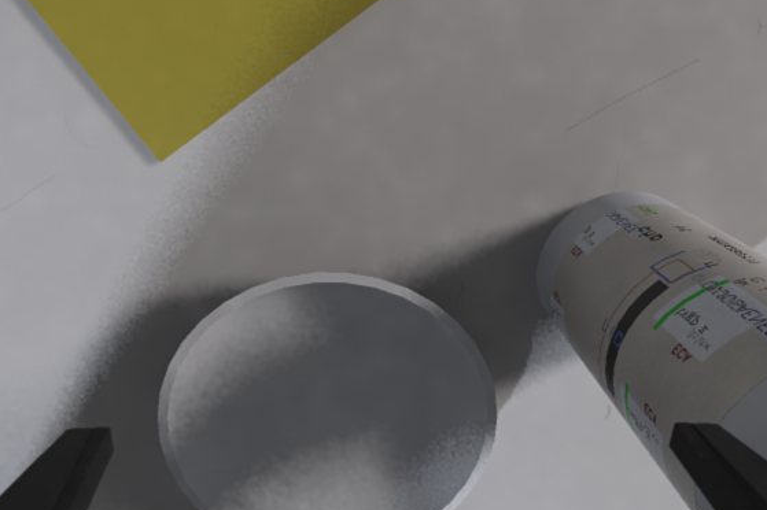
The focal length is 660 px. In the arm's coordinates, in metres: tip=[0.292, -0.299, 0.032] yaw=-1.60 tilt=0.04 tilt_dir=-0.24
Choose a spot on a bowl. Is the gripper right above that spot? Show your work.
Bowl: pixel (327, 416)
Spot straight below the gripper: (358, 222)
Offset right in the picture ≈ -0.010 m
Offset up in the picture ≈ -0.069 m
Picture right, in the arm's axes = (cos(yaw), sin(yaw)) = (cos(-1.60), sin(-1.60)) = (-0.029, -1.000)
Picture up, in the arm's axes = (-sin(yaw), cos(yaw)) = (1.000, -0.029)
Move = offset right × picture right + offset up × picture up = -0.010 × (-0.029, -1.000) + (-0.069) × (1.000, -0.029) = (-0.069, 0.012) m
Target = tip + move = (0.292, -0.299) + (-0.069, 0.012) = (0.223, -0.287) m
Distance to move = √((-0.069)² + 0.012²) = 0.070 m
Lined up (within 0.02 m)? 0.070 ≥ 0.02, so no
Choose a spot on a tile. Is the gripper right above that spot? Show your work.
Tile: pixel (191, 14)
Spot straight below the gripper: (358, 222)
Offset right in the picture ≈ -0.046 m
Offset up in the picture ≈ 0.062 m
Picture right, in the arm's axes = (cos(yaw), sin(yaw)) = (cos(-1.60), sin(-1.60)) = (-0.029, -1.000)
Picture up, in the arm's axes = (-sin(yaw), cos(yaw)) = (1.000, -0.029)
Move = offset right × picture right + offset up × picture up = -0.046 × (-0.029, -1.000) + 0.062 × (1.000, -0.029) = (0.063, 0.044) m
Target = tip + move = (0.292, -0.299) + (0.063, 0.044) = (0.355, -0.255) m
Distance to move = √(0.063² + 0.044²) = 0.077 m
Lined up (within 0.02 m)? 0.077 ≥ 0.02, so no
